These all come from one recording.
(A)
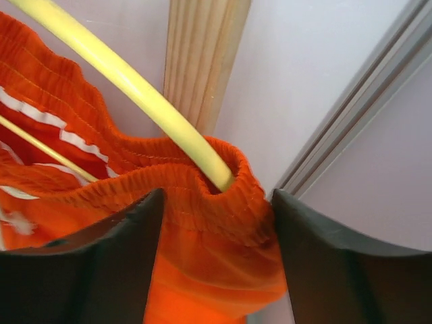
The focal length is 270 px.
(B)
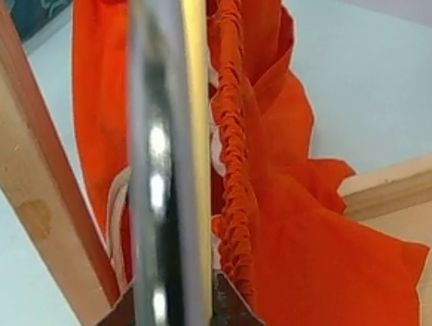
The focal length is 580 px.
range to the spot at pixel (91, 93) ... 30.6 cm
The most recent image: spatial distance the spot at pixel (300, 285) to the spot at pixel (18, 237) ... 26.2 cm
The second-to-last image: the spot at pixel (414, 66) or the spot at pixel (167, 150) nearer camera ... the spot at pixel (167, 150)
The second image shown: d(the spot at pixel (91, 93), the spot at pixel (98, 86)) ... 0.7 cm
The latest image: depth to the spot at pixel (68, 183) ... 19.6 cm
